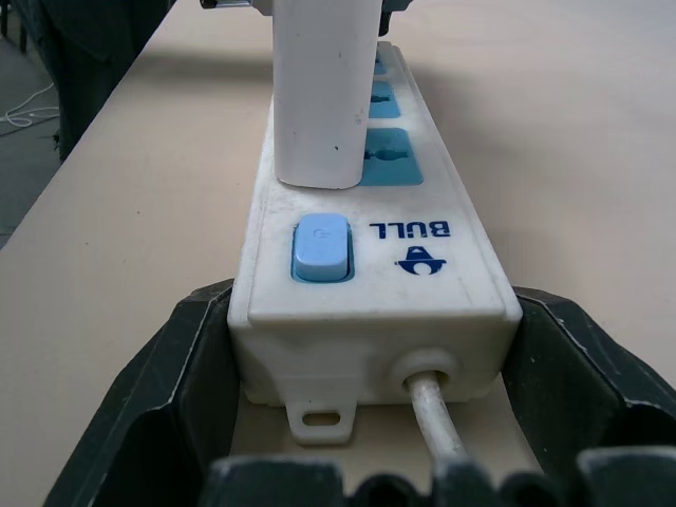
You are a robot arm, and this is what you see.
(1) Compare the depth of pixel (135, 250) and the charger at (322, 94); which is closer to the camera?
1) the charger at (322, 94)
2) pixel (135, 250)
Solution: 1)
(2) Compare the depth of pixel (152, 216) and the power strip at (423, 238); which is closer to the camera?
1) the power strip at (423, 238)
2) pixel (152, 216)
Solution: 1)
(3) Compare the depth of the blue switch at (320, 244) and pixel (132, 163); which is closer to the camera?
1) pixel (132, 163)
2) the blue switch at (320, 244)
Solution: 2)
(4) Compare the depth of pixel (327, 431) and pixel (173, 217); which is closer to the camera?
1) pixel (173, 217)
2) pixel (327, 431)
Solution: 2)
